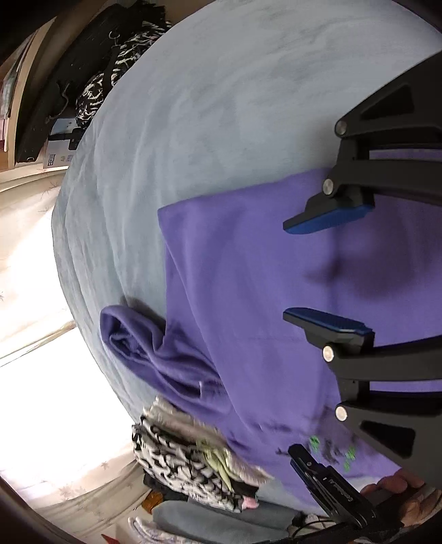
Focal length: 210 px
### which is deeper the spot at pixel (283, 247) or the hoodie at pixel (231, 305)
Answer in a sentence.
Measured from the camera, the farther of the spot at pixel (283, 247) and the hoodie at pixel (231, 305) is the hoodie at pixel (231, 305).

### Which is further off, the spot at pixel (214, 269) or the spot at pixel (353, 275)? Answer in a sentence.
Depth comparison of the spot at pixel (214, 269) and the spot at pixel (353, 275): the farther is the spot at pixel (214, 269).

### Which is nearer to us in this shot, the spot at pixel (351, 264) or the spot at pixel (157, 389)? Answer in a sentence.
Of the spot at pixel (351, 264) and the spot at pixel (157, 389), the camera is closer to the spot at pixel (351, 264).

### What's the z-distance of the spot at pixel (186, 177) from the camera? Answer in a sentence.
The spot at pixel (186, 177) lies at roughly 22.2 cm from the camera.

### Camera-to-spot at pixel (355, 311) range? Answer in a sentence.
The picture puts the spot at pixel (355, 311) at a depth of 15.4 cm.

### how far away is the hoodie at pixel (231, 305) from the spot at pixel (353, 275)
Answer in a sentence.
The segment joining the spot at pixel (353, 275) and the hoodie at pixel (231, 305) has a length of 13.1 cm.

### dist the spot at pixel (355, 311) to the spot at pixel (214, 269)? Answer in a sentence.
The actual distance between the spot at pixel (355, 311) and the spot at pixel (214, 269) is close to 14.8 cm.

